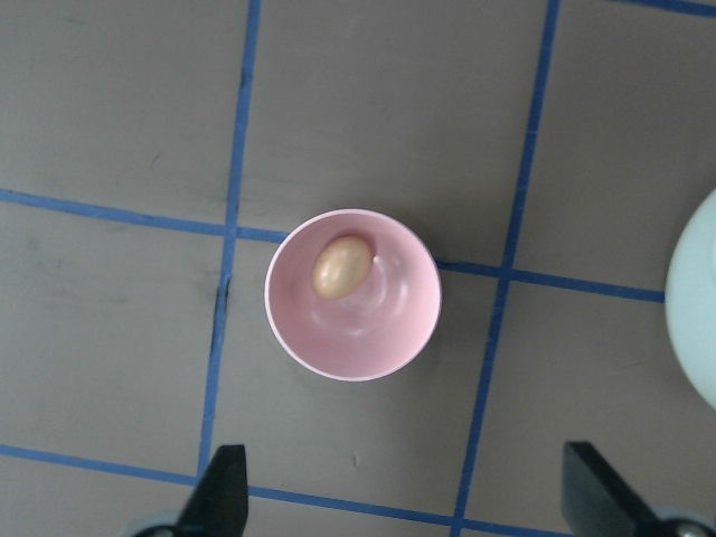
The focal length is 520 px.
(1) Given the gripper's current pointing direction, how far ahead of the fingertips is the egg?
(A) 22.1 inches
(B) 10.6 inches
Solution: (B)
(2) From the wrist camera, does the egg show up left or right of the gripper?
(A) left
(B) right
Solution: (A)
